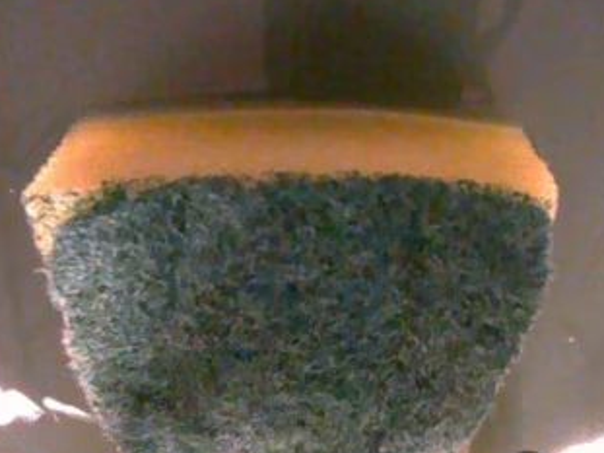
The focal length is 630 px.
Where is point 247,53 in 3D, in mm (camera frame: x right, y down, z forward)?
(-7, -21, 79)

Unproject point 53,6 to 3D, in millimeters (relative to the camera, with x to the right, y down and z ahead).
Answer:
(-30, -26, 79)

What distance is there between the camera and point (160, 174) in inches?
2.49

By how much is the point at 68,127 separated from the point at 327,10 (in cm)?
3.6

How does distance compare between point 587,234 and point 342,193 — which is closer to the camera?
point 342,193

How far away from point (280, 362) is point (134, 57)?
1.65 inches

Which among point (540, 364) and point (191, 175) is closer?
point (191, 175)

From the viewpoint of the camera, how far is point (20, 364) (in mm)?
99

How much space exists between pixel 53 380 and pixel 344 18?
7.0 centimetres

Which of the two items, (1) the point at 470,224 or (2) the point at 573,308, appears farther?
(2) the point at 573,308

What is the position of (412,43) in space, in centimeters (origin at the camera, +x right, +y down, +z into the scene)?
(1.4, -2.2, 7.7)

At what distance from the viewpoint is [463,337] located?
0.066 meters

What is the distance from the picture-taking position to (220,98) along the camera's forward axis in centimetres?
8.1

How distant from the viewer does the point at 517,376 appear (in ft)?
0.307

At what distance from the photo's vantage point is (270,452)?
7.3cm

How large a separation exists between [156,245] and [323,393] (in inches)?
0.95

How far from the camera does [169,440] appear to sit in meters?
0.074

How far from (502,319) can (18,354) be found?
2.89 inches

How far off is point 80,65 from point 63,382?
0.049 meters

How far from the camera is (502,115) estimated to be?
0.261ft

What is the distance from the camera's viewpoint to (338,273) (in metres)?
0.063
